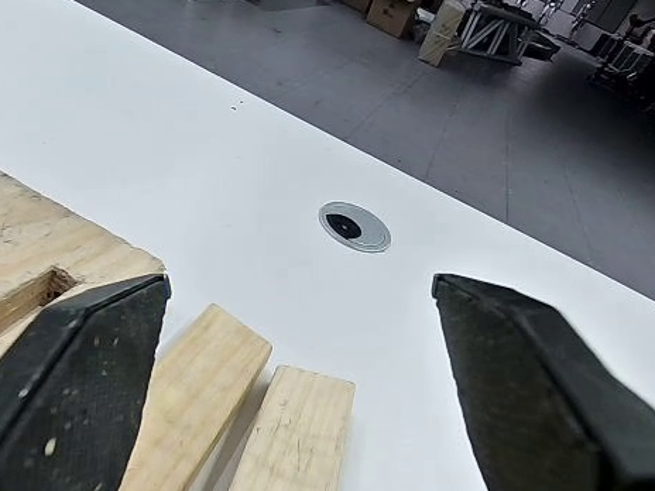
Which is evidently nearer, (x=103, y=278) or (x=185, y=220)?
(x=103, y=278)

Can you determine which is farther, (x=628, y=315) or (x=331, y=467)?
(x=628, y=315)

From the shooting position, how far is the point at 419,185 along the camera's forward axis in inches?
16.56

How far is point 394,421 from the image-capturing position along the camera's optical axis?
0.21 m

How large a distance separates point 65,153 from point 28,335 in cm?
25.6

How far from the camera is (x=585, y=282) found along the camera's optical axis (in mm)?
388

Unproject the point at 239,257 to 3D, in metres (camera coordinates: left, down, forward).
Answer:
(0.054, 0.007, 0.257)

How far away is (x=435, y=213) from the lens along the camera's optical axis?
0.39 meters

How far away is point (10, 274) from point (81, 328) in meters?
0.13

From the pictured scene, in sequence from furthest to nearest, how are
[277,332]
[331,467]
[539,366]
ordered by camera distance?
[277,332] → [331,467] → [539,366]

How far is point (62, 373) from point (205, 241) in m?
0.20

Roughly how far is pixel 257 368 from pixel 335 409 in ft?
0.12

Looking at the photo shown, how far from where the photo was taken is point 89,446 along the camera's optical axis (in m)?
0.06

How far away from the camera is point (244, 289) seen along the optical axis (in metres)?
0.24

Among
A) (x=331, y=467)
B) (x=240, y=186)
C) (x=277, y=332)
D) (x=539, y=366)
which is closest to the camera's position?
(x=539, y=366)

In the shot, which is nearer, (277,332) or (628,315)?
(277,332)

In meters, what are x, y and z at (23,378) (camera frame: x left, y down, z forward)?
(0.040, 0.018, 0.054)

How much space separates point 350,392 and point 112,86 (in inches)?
12.80

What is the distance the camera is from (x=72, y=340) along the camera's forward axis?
0.06 meters

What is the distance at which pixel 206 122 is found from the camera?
0.37 m

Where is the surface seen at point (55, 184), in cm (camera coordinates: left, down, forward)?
(16.1, -3.6, 24.8)

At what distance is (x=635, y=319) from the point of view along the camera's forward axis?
0.37 meters

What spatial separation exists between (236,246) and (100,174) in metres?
0.10
